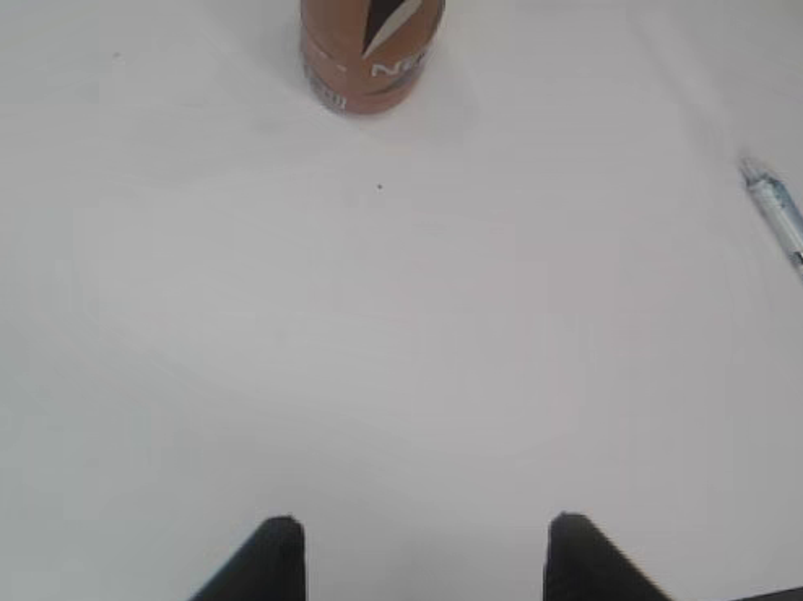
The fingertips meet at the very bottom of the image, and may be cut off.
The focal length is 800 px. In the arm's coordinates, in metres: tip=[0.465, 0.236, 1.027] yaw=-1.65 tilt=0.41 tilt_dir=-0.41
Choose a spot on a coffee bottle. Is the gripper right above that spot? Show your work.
Coffee bottle: pixel (366, 47)
Going straight down, the gripper lands at: (342, 441)
Offset right in the picture ≈ 0.004 m
Offset up in the picture ≈ 0.156 m
Picture right, in the arm's axes = (cos(yaw), sin(yaw)) = (cos(-1.65), sin(-1.65)) = (-0.079, -0.997)
Picture up, in the arm's axes = (-sin(yaw), cos(yaw)) = (0.997, -0.079)
Move = offset right × picture right + offset up × picture up = 0.004 × (-0.079, -0.997) + 0.156 × (0.997, -0.079) = (0.155, -0.016) m
New position = tip + move = (0.465, 0.236) + (0.155, -0.016) = (0.620, 0.220) m
Distance to move = √(0.155² + (-0.016)²) = 0.156 m
Lined up (within 0.02 m)? 0.156 ≥ 0.02, so no
